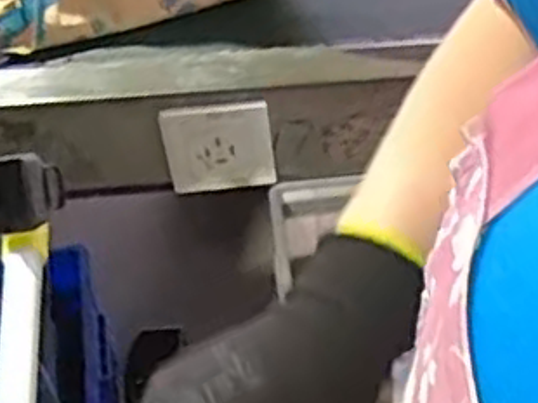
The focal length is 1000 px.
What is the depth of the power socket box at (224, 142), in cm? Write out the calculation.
Endpoints: (165, 153), (272, 141)
True size ≈ 9.0 cm
Size in pixels = √((272 − 165)² + (153 − 141)²) = 108 px
Distance from the camera = focal length × true size / size in pixels = 1000 × 9.0 / 108 = 83.3 cm
